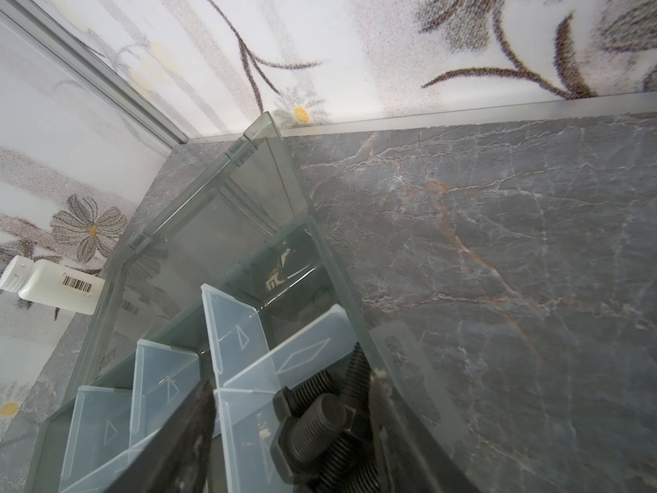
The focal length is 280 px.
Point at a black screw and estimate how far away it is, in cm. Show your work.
Pixel: (314, 432)
Edges: (292, 457), (341, 402)
Size in pixels = √((341 − 292)² + (457 − 402)²) = 74 px
Actual size ≈ 3.3 cm
Depth = focal length × actual size ÷ size in pixels = 280 × 3.3 ÷ 74 = 12.5 cm
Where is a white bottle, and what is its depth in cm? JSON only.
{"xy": [46, 283], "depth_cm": 34.5}
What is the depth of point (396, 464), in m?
0.073
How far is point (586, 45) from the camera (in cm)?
15.6
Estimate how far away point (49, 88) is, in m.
0.408
